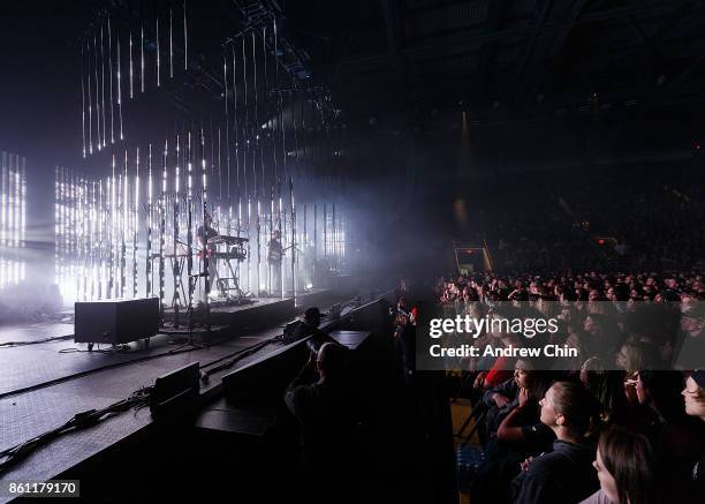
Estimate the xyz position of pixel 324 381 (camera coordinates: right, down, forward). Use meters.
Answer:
(-0.20, 0.92, 2.22)

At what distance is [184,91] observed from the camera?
6.88 meters

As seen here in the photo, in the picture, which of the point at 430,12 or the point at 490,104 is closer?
the point at 430,12

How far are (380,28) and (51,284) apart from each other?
1121 centimetres

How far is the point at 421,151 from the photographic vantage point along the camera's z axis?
16016 millimetres

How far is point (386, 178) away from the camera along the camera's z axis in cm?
1532

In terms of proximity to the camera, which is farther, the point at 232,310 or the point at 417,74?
the point at 417,74

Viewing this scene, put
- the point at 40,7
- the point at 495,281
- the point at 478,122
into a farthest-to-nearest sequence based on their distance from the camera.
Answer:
the point at 478,122, the point at 495,281, the point at 40,7

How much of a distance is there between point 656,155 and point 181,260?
2137 centimetres

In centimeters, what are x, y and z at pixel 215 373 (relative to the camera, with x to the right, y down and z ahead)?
(-131, 116, 300)

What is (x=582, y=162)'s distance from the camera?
16016mm

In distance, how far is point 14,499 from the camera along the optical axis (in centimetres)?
131

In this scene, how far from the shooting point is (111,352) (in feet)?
12.2

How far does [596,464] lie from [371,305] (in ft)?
20.3

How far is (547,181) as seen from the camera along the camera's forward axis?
56.4 feet

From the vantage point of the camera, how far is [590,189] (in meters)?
16.8

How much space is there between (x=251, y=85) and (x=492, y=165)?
517 inches

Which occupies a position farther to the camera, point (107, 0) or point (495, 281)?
point (495, 281)

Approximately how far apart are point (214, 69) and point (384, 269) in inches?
436

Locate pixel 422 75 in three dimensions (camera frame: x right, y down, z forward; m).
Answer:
(2.63, -6.66, 11.83)

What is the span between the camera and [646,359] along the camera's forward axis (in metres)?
2.35

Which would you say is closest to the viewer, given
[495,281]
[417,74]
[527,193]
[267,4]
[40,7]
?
[40,7]

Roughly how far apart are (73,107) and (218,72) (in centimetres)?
285
